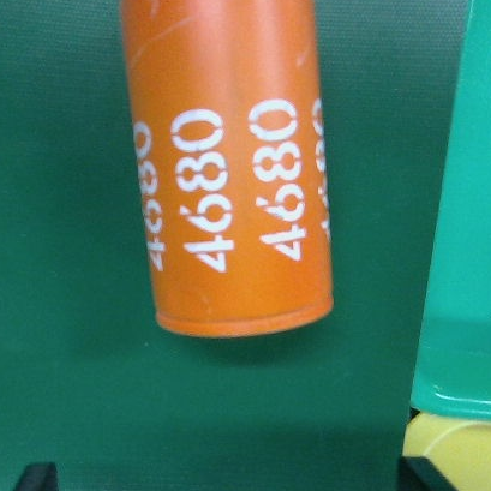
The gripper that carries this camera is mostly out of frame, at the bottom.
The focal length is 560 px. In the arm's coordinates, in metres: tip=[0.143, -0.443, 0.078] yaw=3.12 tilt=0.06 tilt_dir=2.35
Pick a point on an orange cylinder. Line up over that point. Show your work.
Orange cylinder: pixel (221, 58)
Going straight down, the gripper lands at: (219, 453)
Gap right in the picture ≈ -0.002 m
Gap up in the picture ≈ 0.110 m
Picture right, in the arm's axes = (cos(yaw), sin(yaw)) = (cos(3.12), sin(3.12)) = (-1.000, 0.022)
Picture up, in the arm's axes = (-sin(yaw), cos(yaw)) = (-0.022, -1.000)
Move = gap right * picture right + gap up * picture up = -0.002 * (-1.000, 0.022) + 0.110 * (-0.022, -1.000) = (0.000, -0.110) m
New position = tip + move = (0.143, -0.443) + (0.000, -0.110) = (0.143, -0.553) m
Distance to move = sqrt(0.000^2 + (-0.110)^2) = 0.110 m
Lined up already (within 0.02 m)? 0.110 >= 0.02, so no
